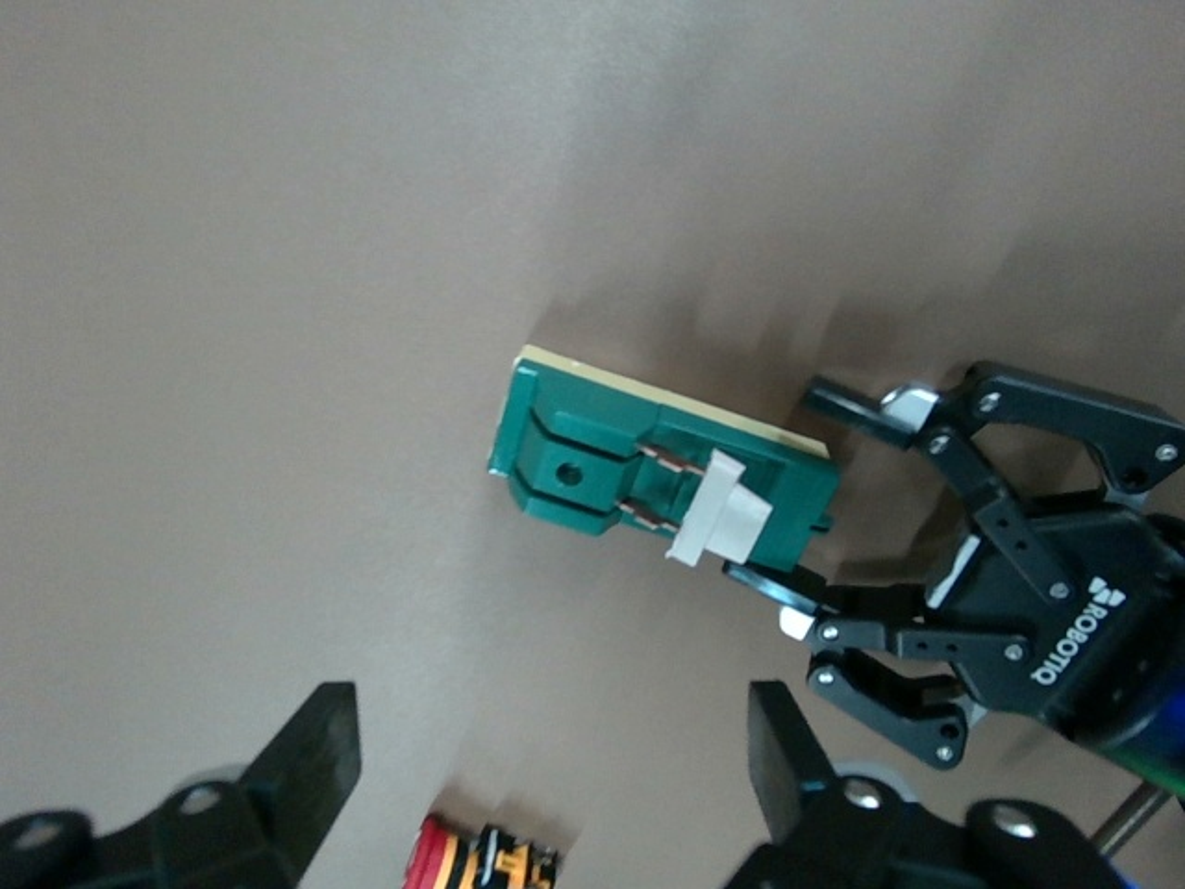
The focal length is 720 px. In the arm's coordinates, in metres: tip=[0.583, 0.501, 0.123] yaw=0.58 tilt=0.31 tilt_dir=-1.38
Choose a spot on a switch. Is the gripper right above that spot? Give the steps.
Switch: at (639, 473)
Going straight down, the gripper lands at: (591, 531)
Error right in the picture: about 0.015 m
Error up in the picture: about 0.014 m
Picture right, in the arm's axes = (cos(yaw), sin(yaw)) = (cos(0.58), sin(0.58)) = (0.836, 0.548)
Picture up, in the arm's axes = (-sin(yaw), cos(yaw)) = (-0.548, 0.836)
Move = error right * picture right + error up * picture up = 0.015 * (0.836, 0.548) + 0.014 * (-0.548, 0.836) = (0.005, 0.020) m
Target = tip + move = (0.583, 0.501) + (0.005, 0.020) = (0.588, 0.521) m
Distance to move = sqrt(0.005^2 + 0.020^2) = 0.021 m
Lined up (within 0.02 m)? 0.021 >= 0.02, so no
